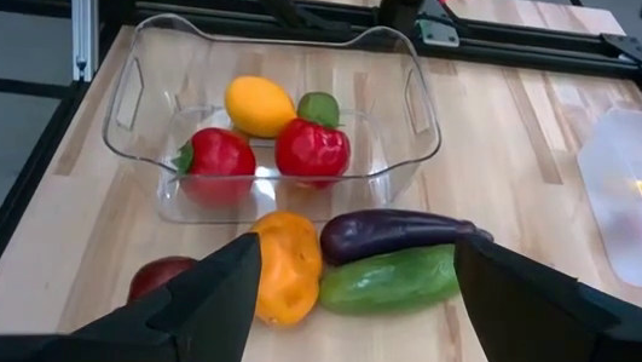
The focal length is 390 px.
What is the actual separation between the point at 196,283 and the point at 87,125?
0.410m

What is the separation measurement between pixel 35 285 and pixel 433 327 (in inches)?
12.84

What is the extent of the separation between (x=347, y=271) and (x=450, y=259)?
0.291 ft

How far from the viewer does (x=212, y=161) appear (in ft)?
1.058

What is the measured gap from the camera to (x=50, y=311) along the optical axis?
30.5 cm

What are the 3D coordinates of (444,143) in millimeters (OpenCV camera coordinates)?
(143, -43, 452)

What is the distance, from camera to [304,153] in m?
0.344

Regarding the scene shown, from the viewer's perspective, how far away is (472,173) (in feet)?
1.412

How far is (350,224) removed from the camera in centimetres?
33.7

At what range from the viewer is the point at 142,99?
0.354 metres

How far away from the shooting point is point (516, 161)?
44.7cm

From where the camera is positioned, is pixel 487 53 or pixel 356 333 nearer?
pixel 356 333

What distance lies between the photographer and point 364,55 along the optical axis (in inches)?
20.69

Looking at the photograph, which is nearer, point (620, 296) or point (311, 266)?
point (311, 266)

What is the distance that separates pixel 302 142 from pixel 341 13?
0.287 m

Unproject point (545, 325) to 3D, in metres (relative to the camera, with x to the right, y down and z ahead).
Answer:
(0.042, 0.027, 0.072)

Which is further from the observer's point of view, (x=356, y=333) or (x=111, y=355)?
(x=356, y=333)
